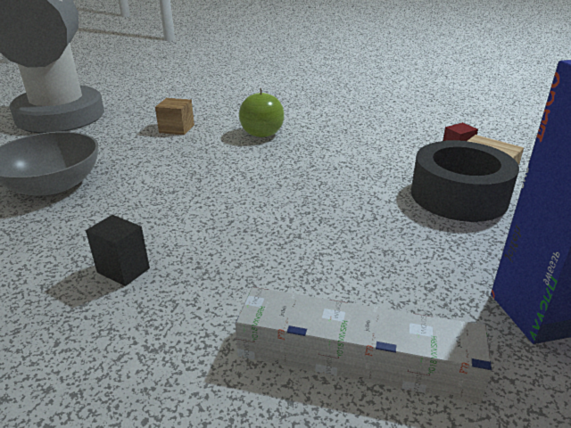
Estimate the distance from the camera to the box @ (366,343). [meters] Looks like 0.347 meters.
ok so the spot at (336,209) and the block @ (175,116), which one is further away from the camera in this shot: The block @ (175,116) is further.
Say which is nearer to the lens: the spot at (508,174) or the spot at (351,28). The spot at (508,174) is nearer the lens.
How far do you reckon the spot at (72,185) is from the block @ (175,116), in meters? That's roughly 0.206 meters.
